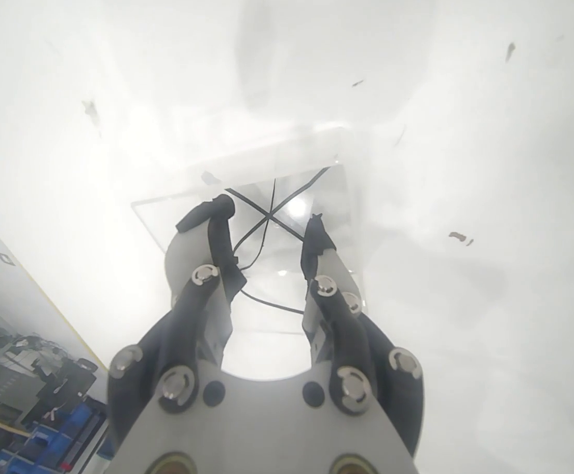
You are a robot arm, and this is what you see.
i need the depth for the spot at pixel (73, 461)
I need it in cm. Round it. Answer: 370
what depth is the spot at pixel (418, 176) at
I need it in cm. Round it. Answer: 11
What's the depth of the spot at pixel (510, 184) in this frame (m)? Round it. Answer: 0.11
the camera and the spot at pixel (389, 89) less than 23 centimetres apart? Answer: yes
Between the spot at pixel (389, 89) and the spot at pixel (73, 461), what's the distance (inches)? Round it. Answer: 251
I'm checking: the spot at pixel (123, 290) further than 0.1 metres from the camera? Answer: yes
